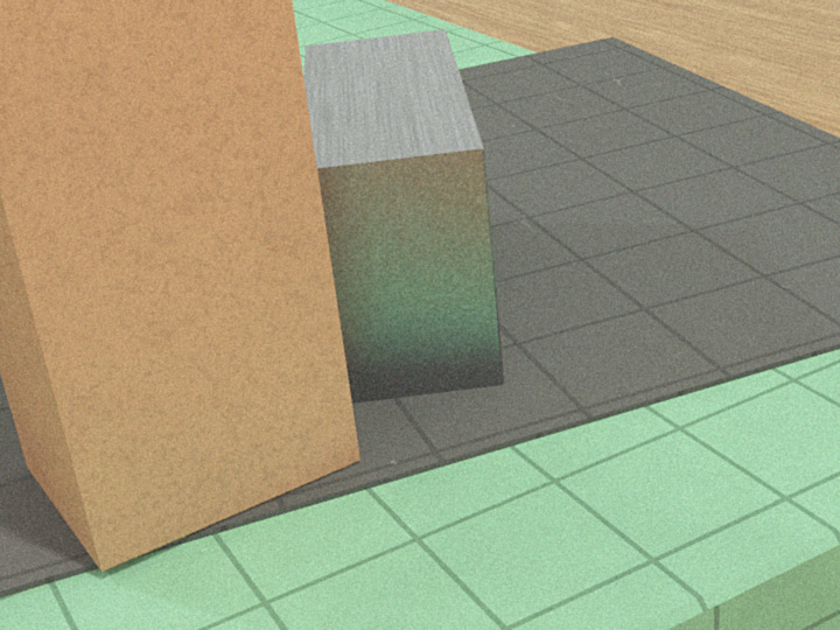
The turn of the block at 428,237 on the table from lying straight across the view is 86 deg.
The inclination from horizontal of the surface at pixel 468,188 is 90 deg.
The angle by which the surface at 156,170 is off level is 90 deg.
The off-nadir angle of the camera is 63 deg.
